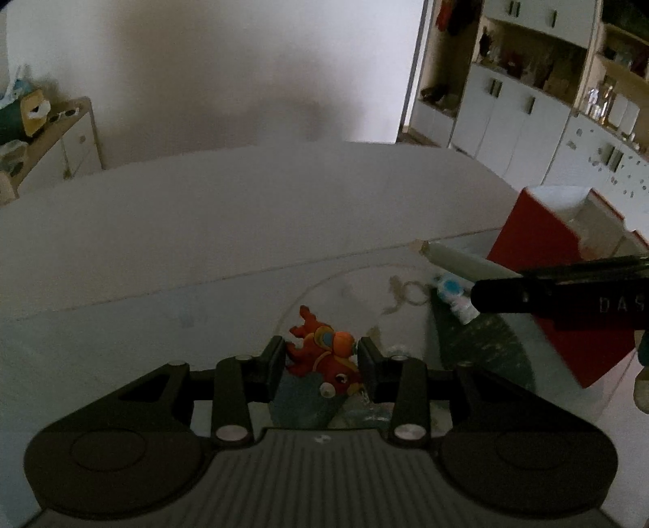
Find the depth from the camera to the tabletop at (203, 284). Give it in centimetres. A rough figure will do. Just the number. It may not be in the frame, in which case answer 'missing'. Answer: 27
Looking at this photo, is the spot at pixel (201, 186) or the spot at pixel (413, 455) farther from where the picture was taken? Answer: spot at pixel (201, 186)
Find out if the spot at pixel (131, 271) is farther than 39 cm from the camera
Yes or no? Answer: No
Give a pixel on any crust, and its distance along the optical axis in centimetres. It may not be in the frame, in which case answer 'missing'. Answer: missing
